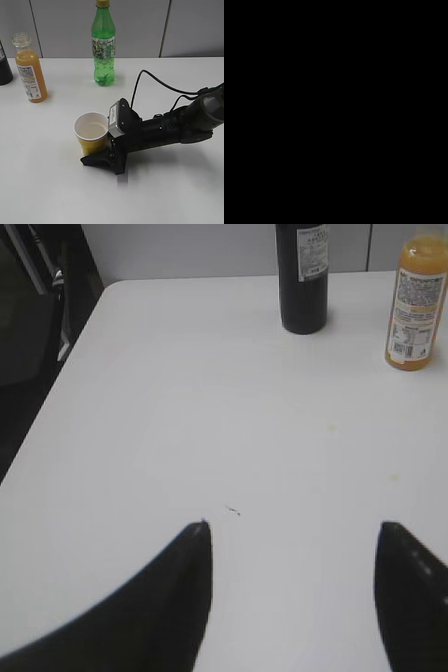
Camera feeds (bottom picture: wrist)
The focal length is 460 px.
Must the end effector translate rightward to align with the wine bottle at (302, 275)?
yes
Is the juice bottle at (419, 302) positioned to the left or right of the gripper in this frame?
Right for the juice bottle at (419, 302).
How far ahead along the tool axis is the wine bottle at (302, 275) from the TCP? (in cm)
The wine bottle at (302, 275): 44 centimetres.
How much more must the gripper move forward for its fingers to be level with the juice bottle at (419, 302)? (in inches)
14 inches in the pointing direction.
